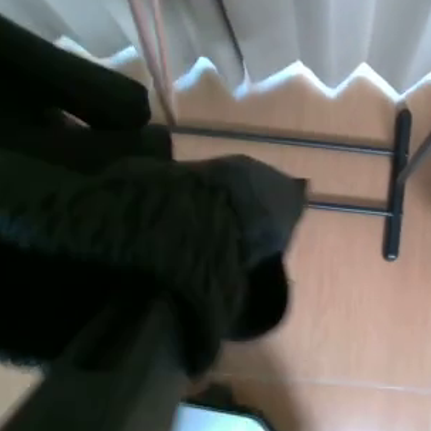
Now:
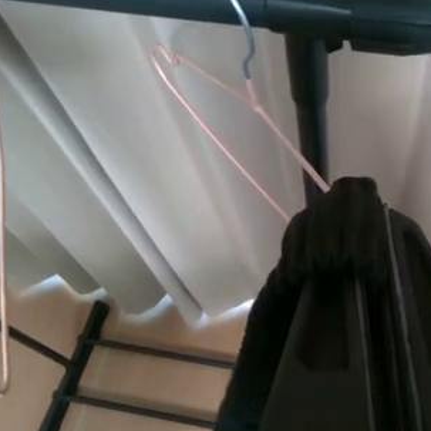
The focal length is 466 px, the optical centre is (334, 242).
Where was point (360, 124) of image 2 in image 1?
out of view
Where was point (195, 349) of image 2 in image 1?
[242, 121]
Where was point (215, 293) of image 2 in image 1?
[263, 53]
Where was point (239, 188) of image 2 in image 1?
out of view
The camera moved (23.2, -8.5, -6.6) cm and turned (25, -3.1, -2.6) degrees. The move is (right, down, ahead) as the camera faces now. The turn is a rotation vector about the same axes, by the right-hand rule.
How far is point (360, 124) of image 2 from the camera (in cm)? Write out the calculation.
In image 1: out of view, so can't triangulate
Depth ≈ 66.4 cm
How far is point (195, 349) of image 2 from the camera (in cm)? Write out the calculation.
In image 1: (242, 121)
Lens distortion: small
Corrected for the turn = (242, 121) rotated by (-25, 3.1, 2.6) degrees = (270, 325)
Disparity in x = 270 - 195 = 75 px
Pixels from centre = 270 - 334 = -64 px
Depth = (focal length · move right - pixels from centre · move ahead) / disparity = (466 · 23.2 - (-64) · (-6.6)) / 75 = (10811.2 - 422.4) / 75 = 10388.8 / 75 = 138.5 cm
